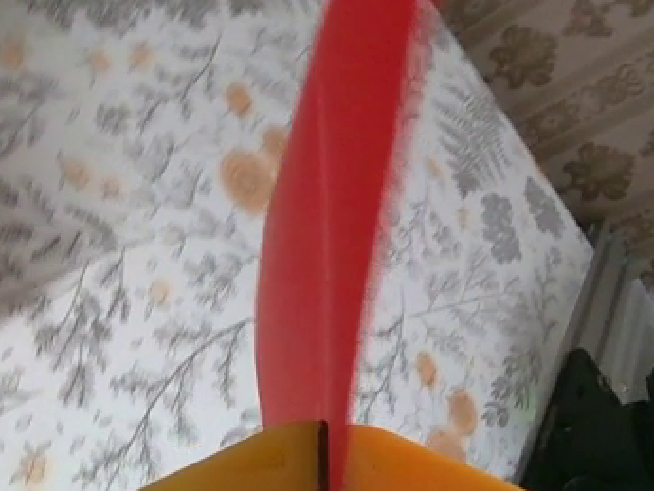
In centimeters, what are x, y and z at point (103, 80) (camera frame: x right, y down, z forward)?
(-11.4, -8.4, 36.9)

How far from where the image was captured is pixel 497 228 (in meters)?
0.602

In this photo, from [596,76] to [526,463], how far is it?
15.21 inches

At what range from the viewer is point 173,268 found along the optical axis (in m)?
0.359

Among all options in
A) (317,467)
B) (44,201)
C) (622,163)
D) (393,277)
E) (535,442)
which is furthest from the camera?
(622,163)

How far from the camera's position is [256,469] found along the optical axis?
0.080m

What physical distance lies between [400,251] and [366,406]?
0.118 meters

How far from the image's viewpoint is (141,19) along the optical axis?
40.3cm

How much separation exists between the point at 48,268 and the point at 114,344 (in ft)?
0.142

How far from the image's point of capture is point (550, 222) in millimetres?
677

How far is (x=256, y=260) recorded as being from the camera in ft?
1.313

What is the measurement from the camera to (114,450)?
0.306 metres

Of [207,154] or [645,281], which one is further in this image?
[645,281]

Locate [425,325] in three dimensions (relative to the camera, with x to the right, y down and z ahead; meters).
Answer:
(0.064, 0.051, 0.486)

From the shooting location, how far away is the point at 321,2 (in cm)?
54.2

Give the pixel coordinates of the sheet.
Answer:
[336, 211]

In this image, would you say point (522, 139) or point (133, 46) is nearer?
point (133, 46)

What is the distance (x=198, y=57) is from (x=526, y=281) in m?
0.326
